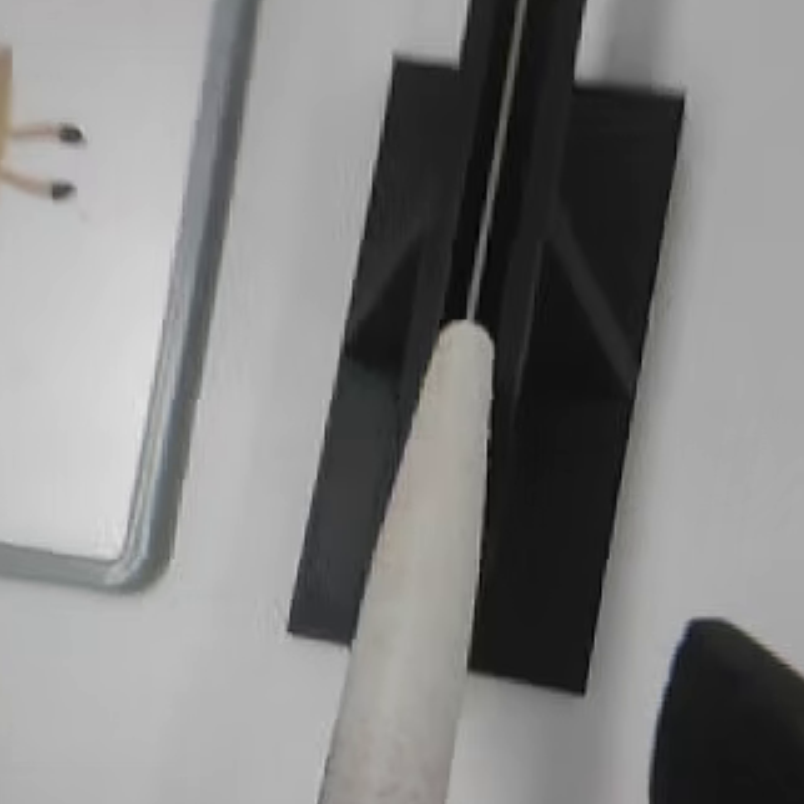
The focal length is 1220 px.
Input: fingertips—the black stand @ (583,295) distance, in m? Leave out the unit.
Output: 0.158
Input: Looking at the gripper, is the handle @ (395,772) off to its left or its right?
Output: right
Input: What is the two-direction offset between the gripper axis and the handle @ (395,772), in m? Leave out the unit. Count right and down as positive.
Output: 0.011, 0.040
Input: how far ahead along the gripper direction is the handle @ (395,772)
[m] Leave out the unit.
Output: 0.044
